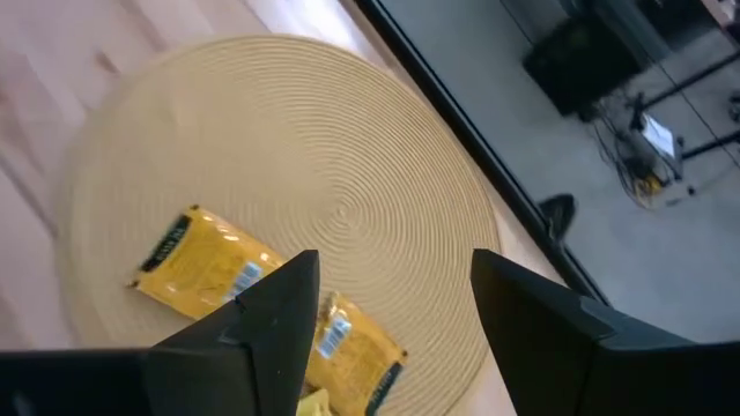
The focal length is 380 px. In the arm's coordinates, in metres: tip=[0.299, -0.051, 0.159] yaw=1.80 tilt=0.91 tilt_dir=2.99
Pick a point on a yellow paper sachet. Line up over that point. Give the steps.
Yellow paper sachet: pixel (206, 261)
Where the gripper would land: (270, 339)
Gap right in the image ≈ -0.049 m
Gap up in the image ≈ 0.044 m
Image right, in the arm's axes = (cos(yaw), sin(yaw)) = (cos(1.80), sin(1.80)) = (-0.227, 0.974)
Image up, in the arm's axes = (-sin(yaw), cos(yaw)) = (-0.974, -0.227)
Move = gap right * image right + gap up * image up = -0.049 * (-0.227, 0.974) + 0.044 * (-0.974, -0.227) = (-0.032, -0.058) m
New position = tip + move = (0.299, -0.051) + (-0.032, -0.058) = (0.267, -0.109) m
Length of the move = sqrt((-0.032)^2 + (-0.058)^2) = 0.066 m
Lined up before moving (within 0.02 m)? 0.066 >= 0.02, so no
